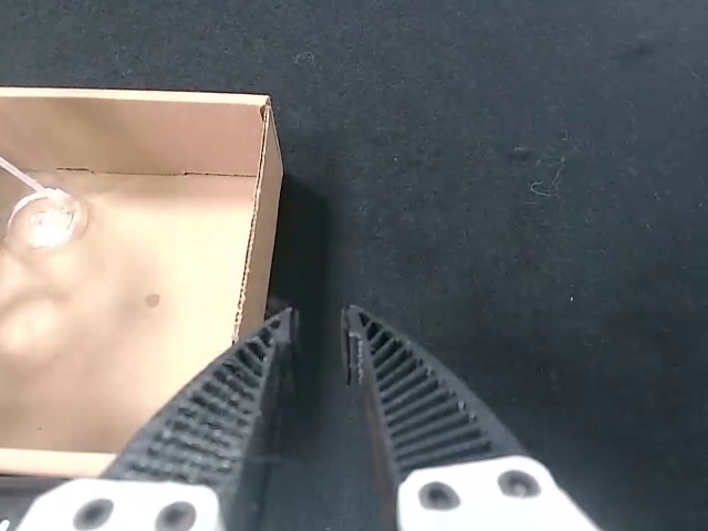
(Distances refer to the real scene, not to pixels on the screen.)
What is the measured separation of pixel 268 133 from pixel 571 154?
15.2cm

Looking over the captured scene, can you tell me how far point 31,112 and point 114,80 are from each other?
8.0cm

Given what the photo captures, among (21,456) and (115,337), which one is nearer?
(21,456)

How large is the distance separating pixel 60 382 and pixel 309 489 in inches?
4.57

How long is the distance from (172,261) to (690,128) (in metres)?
0.268

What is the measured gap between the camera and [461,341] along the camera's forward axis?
0.214 metres

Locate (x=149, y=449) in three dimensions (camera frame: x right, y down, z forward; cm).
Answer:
(-3.4, 3.3, 8.7)

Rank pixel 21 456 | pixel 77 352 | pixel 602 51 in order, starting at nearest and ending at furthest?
pixel 21 456 → pixel 77 352 → pixel 602 51

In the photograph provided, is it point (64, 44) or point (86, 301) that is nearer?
point (86, 301)

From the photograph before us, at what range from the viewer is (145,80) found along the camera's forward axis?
29.2 centimetres

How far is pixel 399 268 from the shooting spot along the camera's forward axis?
23.1 centimetres

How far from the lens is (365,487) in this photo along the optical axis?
0.192 m

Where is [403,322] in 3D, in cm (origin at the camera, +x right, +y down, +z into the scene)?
(2.4, 2.9, 21.9)

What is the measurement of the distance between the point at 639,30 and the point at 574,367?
0.209 m

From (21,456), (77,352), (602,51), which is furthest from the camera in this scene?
(602,51)

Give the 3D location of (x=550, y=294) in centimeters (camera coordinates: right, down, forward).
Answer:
(8.9, 1.7, 22.2)

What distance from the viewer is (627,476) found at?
0.188 m

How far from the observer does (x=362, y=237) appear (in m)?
0.239

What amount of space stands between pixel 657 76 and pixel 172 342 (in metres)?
0.285

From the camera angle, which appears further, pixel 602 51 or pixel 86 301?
pixel 602 51

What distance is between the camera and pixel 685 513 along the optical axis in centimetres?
18.2

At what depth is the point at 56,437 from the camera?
0.673 ft

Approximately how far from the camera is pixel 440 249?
23.4 cm
